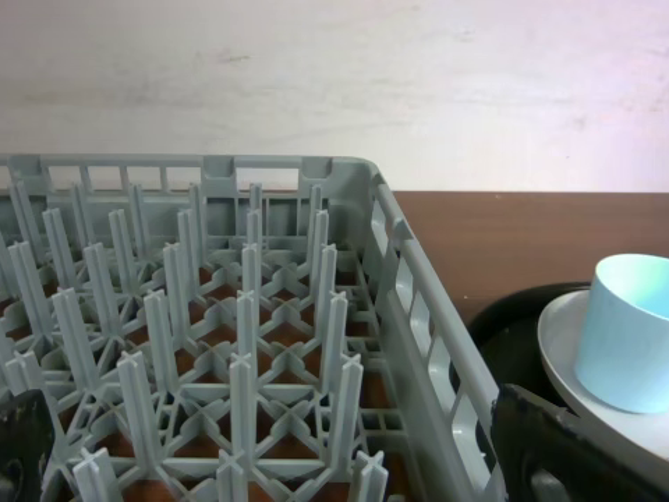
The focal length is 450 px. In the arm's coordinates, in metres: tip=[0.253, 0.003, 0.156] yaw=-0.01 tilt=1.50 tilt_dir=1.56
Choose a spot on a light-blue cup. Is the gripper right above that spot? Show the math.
Light-blue cup: at (651, 332)
Spot straight below the gripper: below the picture
Offset right in the picture ≈ 0.228 m
Offset up in the picture ≈ 0.143 m
Picture right, in the arm's axes = (cos(yaw), sin(yaw)) = (cos(-0.01), sin(-0.01)) = (1.000, -0.010)
Picture up, in the arm's axes = (-sin(yaw), cos(yaw)) = (0.010, 1.000)
Move = offset right × picture right + offset up × picture up = 0.228 × (1.000, -0.010) + 0.143 × (0.010, 1.000) = (0.229, 0.141) m
Goal = tip + move = (0.253, 0.003) + (0.229, 0.141) = (0.482, 0.144) m
Length of the move = √(0.229² + 0.141²) = 0.269 m
Lined up (within 0.02 m)? 0.269 ≥ 0.02, so no
